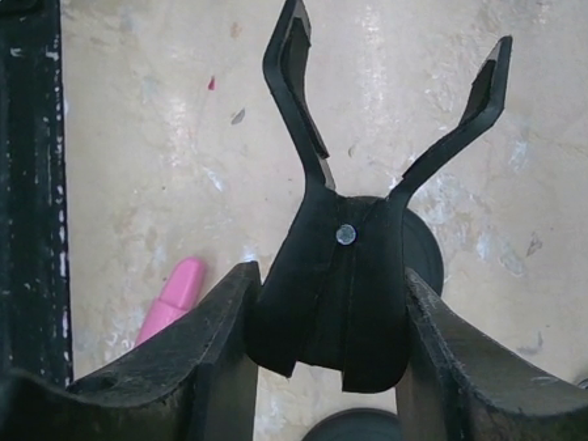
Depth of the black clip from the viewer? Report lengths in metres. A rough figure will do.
~0.12 m
